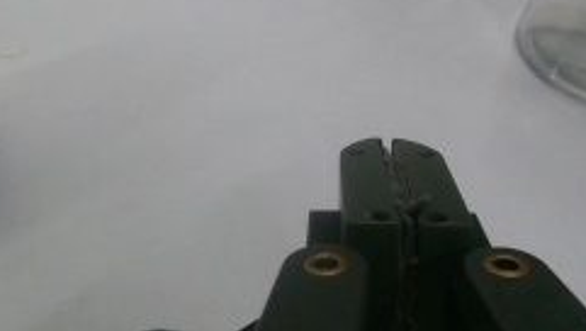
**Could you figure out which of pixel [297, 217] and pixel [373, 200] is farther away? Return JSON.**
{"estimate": "pixel [297, 217]"}

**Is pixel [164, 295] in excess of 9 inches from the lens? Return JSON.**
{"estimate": false}

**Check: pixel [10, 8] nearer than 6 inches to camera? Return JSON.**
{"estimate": false}

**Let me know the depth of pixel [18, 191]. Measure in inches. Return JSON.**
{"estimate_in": 6.9}

